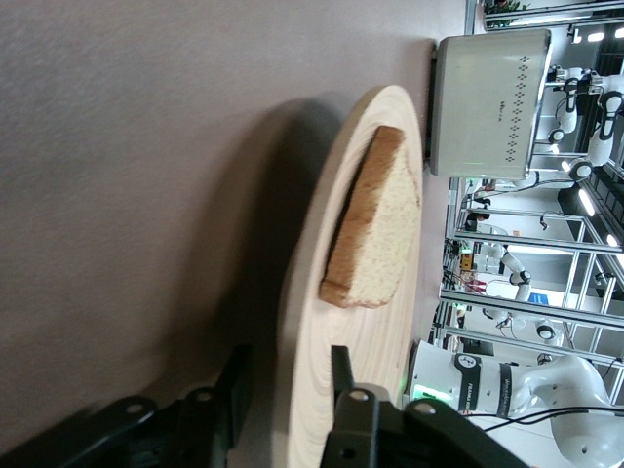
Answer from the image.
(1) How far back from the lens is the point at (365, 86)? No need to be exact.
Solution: 33 cm
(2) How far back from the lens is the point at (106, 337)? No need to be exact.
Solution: 12 cm
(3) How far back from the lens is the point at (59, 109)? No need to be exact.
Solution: 10 cm
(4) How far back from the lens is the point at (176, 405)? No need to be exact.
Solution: 12 cm
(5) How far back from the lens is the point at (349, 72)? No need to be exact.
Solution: 29 cm
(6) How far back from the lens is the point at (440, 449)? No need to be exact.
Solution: 10 cm
